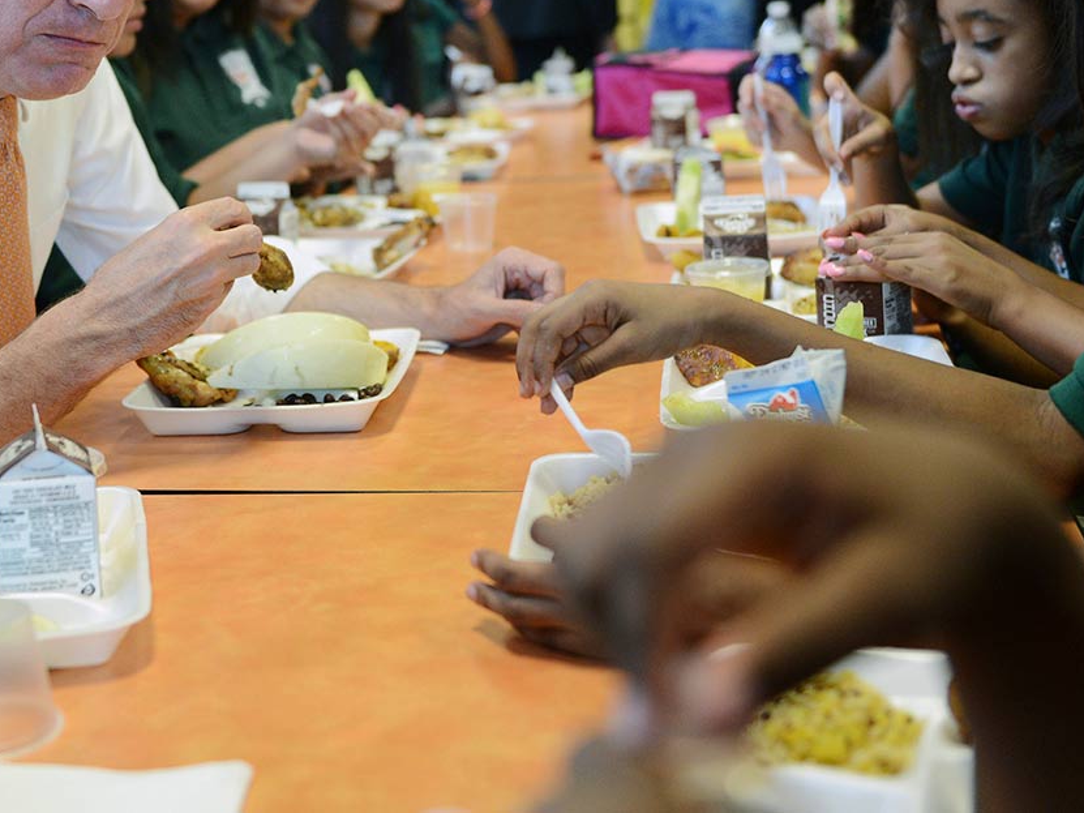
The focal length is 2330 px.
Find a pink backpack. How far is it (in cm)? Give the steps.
Pixel: (664, 73)
Endpoints: (594, 102), (750, 65)
Apparent span = √((750 - 594)² + (102 - 65)²) = 160 px
True span ≈ 25.0 cm
Distance from the camera = focal length × true span / apparent span = 2330 × 25.0 / 160 = 364.1 cm
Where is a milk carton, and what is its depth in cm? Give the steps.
Pixel: (46, 517)
Endpoints: (37, 407), (51, 590)
Apparent span = √((51 - 37)² + (590 - 407)²) = 184 px
True span ≈ 11.0 cm
Distance from the camera = focal length × true span / apparent span = 2330 × 11.0 / 184 = 139.3 cm
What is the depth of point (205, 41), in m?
3.382
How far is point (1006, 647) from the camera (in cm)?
92.3
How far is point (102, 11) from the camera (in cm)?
195.8
